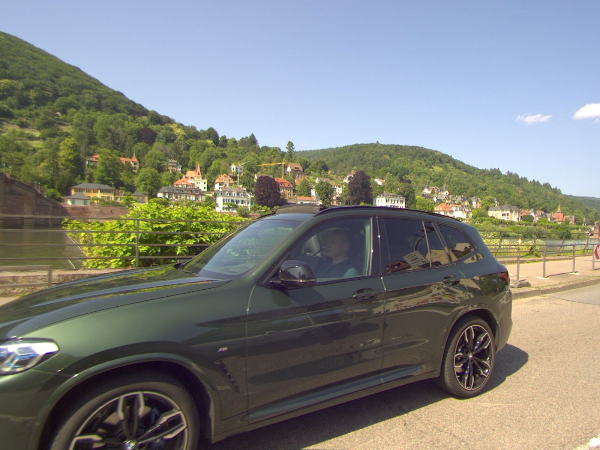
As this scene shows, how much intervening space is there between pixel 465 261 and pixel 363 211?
119 cm

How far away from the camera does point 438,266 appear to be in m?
3.22

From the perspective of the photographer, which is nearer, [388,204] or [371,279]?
[371,279]

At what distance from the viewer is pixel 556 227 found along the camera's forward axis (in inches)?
669

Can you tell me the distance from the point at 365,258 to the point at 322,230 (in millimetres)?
720

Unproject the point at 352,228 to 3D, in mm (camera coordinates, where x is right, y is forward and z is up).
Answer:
(463, 3232, -28)

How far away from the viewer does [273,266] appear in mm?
2580

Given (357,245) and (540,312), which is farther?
(540,312)

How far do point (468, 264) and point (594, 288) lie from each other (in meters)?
7.98

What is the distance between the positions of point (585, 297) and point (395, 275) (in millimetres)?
7478

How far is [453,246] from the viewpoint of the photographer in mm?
3487

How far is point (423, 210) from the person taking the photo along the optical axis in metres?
3.40

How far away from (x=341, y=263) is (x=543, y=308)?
5444 mm

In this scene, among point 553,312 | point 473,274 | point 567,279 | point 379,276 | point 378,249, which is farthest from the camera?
point 567,279

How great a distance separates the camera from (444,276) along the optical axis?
3.28 meters

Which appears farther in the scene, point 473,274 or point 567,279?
point 567,279

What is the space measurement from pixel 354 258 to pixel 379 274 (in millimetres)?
389

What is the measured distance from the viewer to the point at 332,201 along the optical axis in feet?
10.6

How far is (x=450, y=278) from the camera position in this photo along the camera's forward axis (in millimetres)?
3283

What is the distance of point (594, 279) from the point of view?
10.3m

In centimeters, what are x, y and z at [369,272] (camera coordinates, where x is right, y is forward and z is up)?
(60, 315, -39)

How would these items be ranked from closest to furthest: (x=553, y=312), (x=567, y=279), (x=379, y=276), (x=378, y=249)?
(x=379, y=276)
(x=378, y=249)
(x=553, y=312)
(x=567, y=279)

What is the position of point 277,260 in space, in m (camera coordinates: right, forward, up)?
(-0.15, 2.43, -0.22)
